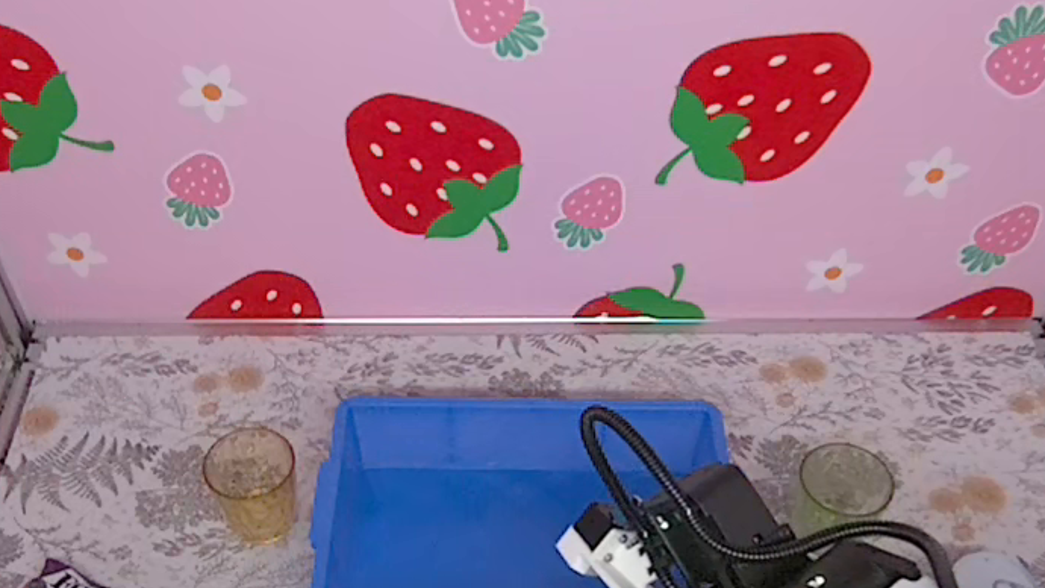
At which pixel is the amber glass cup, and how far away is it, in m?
(253, 490), 0.977 m
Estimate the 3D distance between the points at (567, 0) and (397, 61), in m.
0.167
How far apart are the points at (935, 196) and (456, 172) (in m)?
0.498
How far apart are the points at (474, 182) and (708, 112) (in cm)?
24.3
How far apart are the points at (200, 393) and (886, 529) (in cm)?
76.7
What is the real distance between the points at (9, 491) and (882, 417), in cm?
89.9
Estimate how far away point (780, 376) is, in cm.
119.9
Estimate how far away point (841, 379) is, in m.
1.200
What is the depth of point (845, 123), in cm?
108.6
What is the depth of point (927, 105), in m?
1.079
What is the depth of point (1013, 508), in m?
1.091
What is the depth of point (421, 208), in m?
1.167
